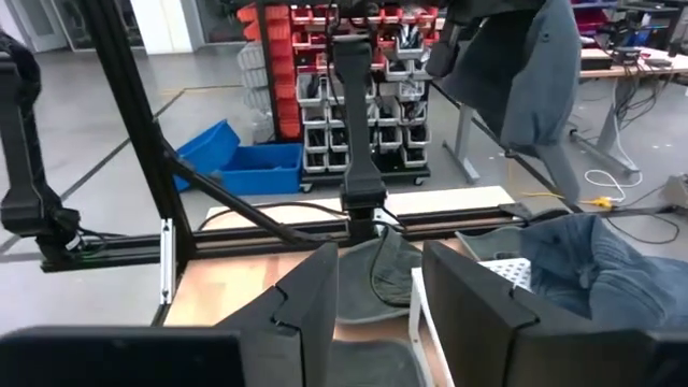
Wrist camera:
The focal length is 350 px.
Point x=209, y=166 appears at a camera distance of 225 centimeters.
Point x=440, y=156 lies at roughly 285 centimeters from the camera.
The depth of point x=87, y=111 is 400 centimeters.
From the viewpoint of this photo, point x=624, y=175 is 250 centimeters away.
